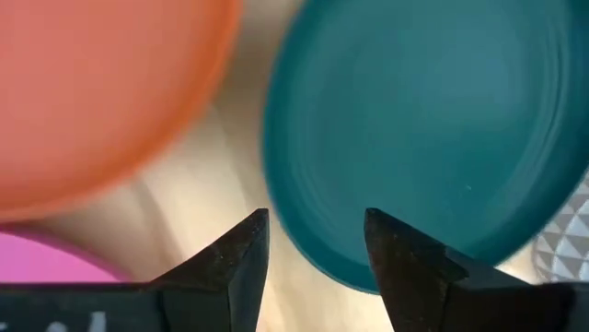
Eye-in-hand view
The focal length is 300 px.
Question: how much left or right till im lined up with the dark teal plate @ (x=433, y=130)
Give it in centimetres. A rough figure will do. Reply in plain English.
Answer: Approximately 7 cm to the right.

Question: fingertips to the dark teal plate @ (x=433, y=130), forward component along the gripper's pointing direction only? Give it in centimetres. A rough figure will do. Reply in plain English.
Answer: That'd be 7 cm.

